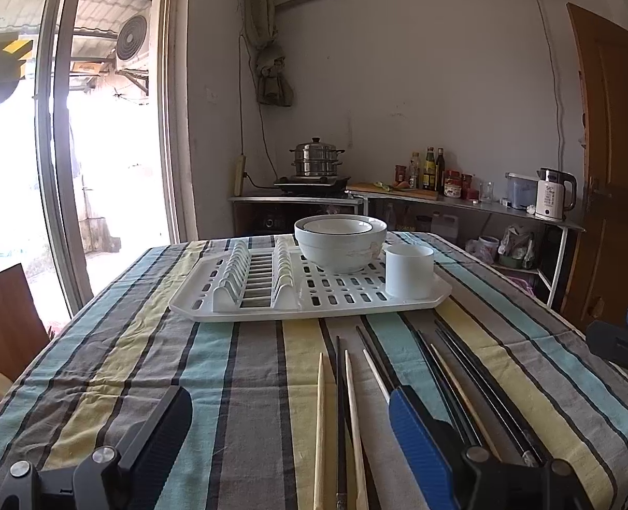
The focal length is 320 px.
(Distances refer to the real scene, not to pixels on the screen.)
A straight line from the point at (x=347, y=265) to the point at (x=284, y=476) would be 360 millimeters long.
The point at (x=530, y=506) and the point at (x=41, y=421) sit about 348 millimeters from each other.
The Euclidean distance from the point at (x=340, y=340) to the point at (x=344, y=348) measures 16 millimeters.
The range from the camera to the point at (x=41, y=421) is 182 millimeters.
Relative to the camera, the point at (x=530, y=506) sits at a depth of 48 millimeters.
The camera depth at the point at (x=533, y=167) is 1484 millimeters.
